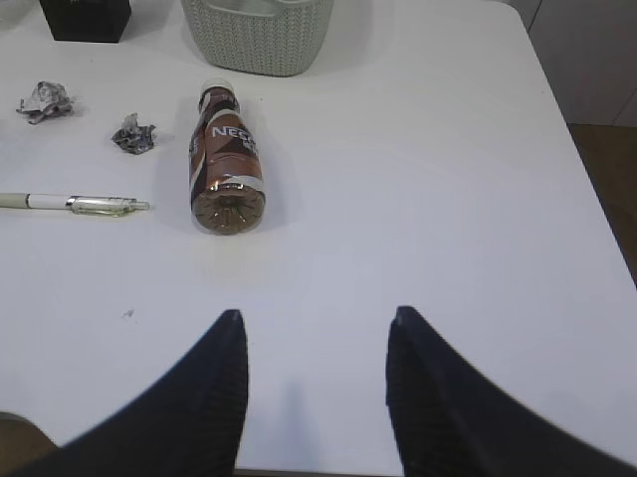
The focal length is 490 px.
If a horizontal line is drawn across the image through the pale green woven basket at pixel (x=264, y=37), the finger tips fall below it.
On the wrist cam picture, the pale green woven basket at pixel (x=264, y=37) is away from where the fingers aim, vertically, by 37 mm up.
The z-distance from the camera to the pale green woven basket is 490 mm.
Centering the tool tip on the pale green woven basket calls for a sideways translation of 43 mm to the left.
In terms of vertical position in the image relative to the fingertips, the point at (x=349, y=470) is further down.
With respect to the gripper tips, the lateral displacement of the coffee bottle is 62 mm to the left.
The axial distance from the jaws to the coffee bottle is 245 mm.
